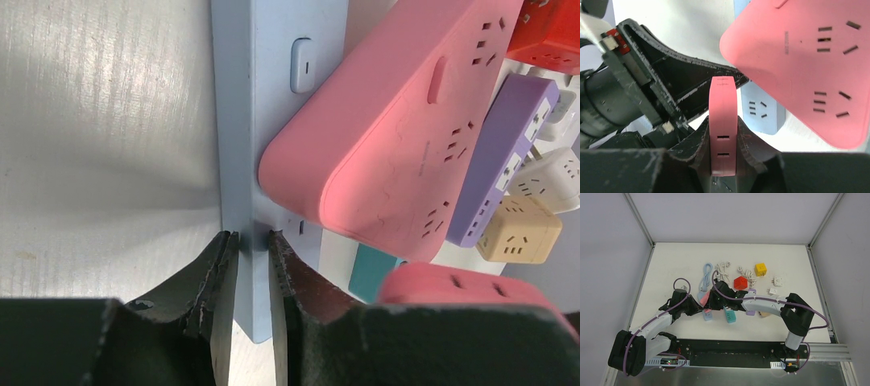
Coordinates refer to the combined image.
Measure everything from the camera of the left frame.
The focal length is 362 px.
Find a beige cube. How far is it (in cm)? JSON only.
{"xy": [516, 229], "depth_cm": 35.9}
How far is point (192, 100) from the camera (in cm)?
13.6
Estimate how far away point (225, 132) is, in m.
0.140
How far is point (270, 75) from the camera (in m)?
0.123
